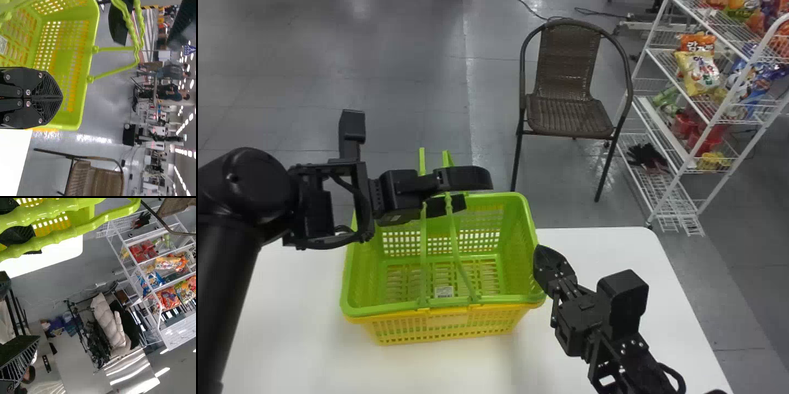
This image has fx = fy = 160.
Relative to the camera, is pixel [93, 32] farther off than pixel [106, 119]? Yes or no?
no
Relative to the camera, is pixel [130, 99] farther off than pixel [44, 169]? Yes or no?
yes
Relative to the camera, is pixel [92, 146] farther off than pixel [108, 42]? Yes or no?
no
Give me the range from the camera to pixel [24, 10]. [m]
0.45
